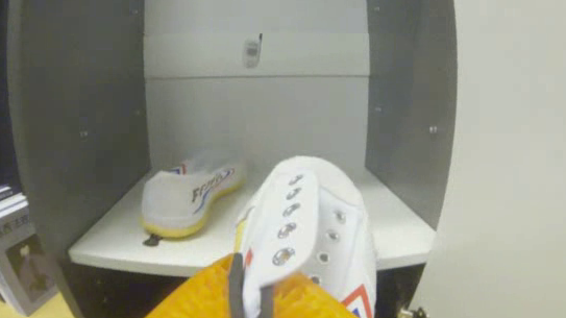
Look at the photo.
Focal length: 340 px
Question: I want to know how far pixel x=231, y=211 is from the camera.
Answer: Its depth is about 36.6 cm.

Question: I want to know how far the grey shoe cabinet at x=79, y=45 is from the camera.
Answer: Its depth is about 26.7 cm.

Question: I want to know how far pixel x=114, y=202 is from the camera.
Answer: Its depth is about 36.7 cm.

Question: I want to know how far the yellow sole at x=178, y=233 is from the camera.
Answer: Its depth is about 29.6 cm.

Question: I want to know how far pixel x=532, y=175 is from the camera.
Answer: Its depth is about 16.2 cm.

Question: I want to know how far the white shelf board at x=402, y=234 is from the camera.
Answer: Its depth is about 31.1 cm.

